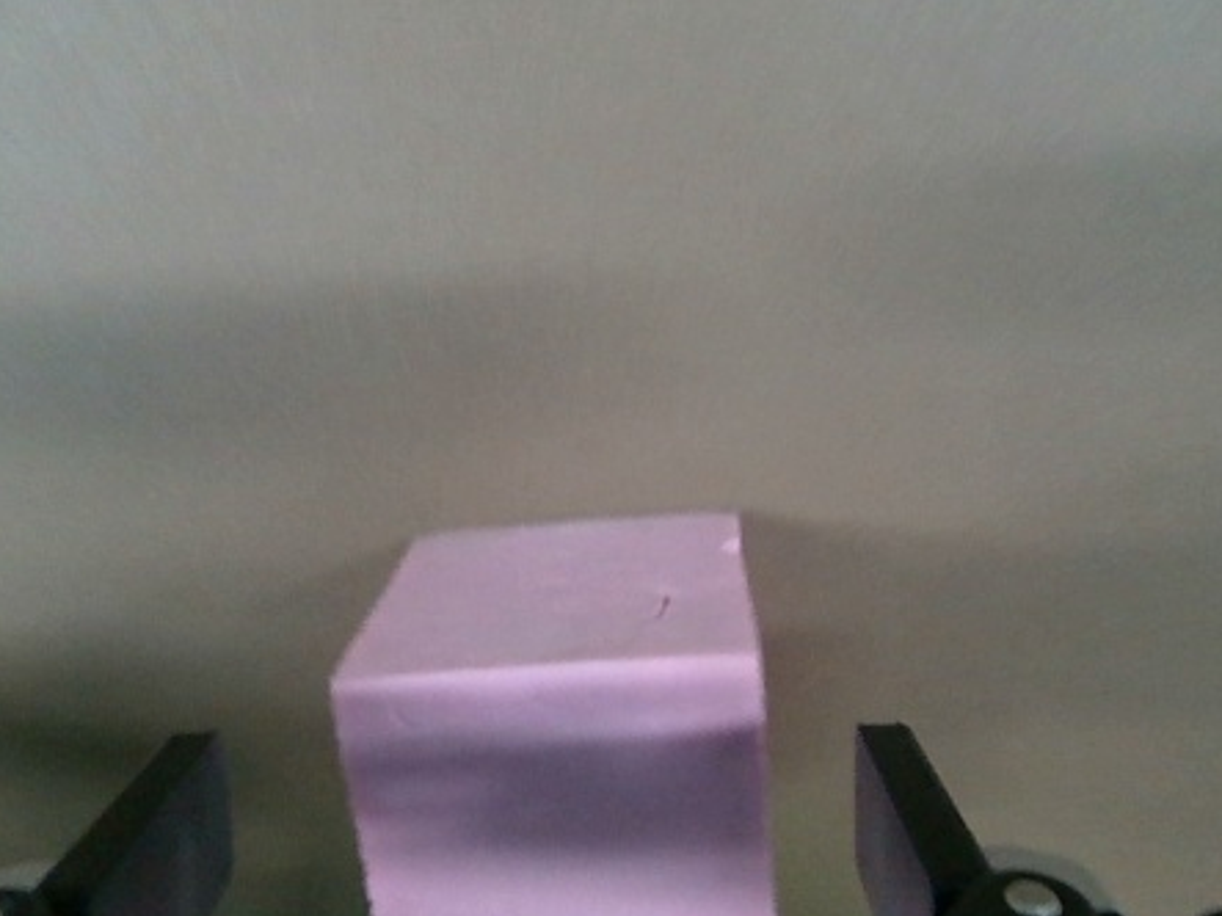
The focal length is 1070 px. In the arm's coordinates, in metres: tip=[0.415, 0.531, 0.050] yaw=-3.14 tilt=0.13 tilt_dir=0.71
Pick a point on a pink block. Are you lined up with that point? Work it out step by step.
Pink block: at (555, 793)
Where the gripper would land: (546, 743)
Offset right in the image ~ 0.004 m
Offset up in the image ~ 0.004 m
Image right, in the arm's axes = (cos(yaw), sin(yaw)) = (cos(-3.14), sin(-3.14)) = (-1.000, -0.002)
Image up, in the arm's axes = (-sin(yaw), cos(yaw)) = (0.002, -1.000)
Move = offset right * image right + offset up * image up = 0.004 * (-1.000, -0.002) + 0.004 * (0.002, -1.000) = (-0.004, -0.004) m
Target = tip + move = (0.415, 0.531) + (-0.004, -0.004) = (0.411, 0.527) m
Length of the move = sqrt((-0.004)**2 + (-0.004)**2) = 0.006 m
Lined up (within 0.02 m)? 0.006 < 0.02, so yes
